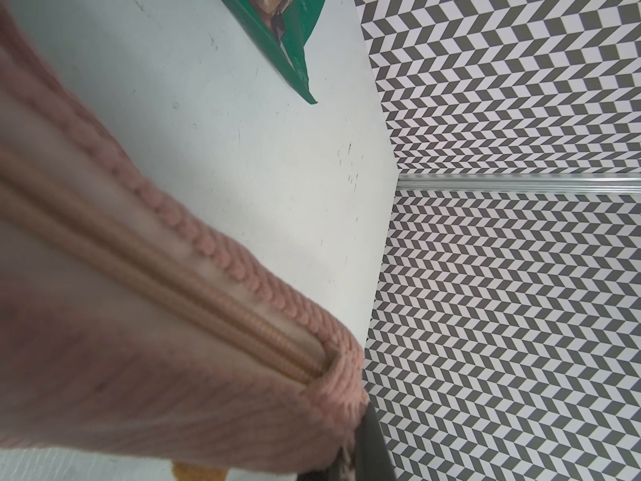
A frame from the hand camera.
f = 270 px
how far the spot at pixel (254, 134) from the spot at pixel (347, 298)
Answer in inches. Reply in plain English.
The spot at pixel (347, 298) lies at a distance from the spot at pixel (254, 134) of about 15.0 in.

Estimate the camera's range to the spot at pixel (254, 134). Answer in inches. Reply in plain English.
The depth of the spot at pixel (254, 134) is 10.7 in.

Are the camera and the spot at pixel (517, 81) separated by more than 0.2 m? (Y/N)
Y

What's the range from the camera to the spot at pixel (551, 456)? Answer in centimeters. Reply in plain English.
Measured from the camera, the spot at pixel (551, 456) is 58.2 cm away.

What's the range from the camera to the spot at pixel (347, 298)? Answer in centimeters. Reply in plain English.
Seen from the camera, the spot at pixel (347, 298) lies at a depth of 56.3 cm.

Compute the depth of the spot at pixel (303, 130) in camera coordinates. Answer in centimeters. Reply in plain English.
The spot at pixel (303, 130) appears at a camera distance of 35.6 cm.

